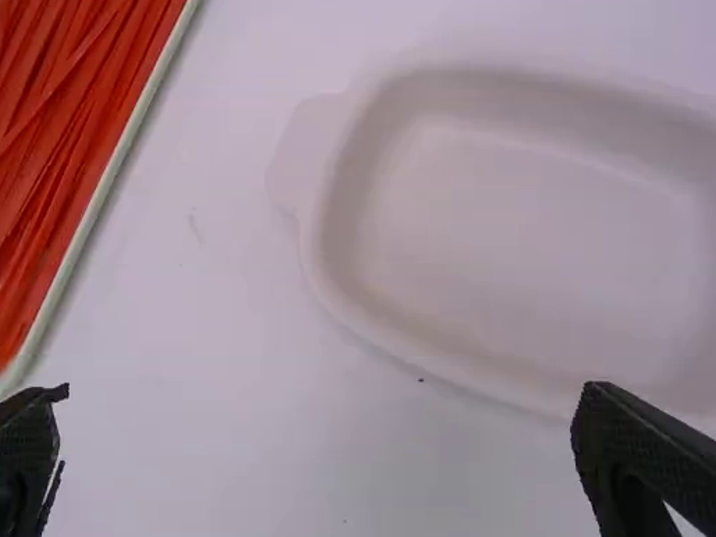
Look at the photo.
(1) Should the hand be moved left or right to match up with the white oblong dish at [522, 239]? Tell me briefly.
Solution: Easy: right.
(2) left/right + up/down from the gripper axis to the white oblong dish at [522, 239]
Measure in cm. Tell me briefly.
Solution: The gripper should go 9.6 centimetres right and 5.0 centimetres down.
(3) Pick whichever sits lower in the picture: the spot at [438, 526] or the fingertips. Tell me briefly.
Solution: In the picture, the spot at [438, 526] appears lower than the fingertips.
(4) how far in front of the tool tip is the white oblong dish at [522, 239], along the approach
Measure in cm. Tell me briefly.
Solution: 15.7 centimetres ahead.
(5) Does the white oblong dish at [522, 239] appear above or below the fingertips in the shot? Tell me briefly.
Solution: In the shot, the white oblong dish at [522, 239] is above the fingertips.
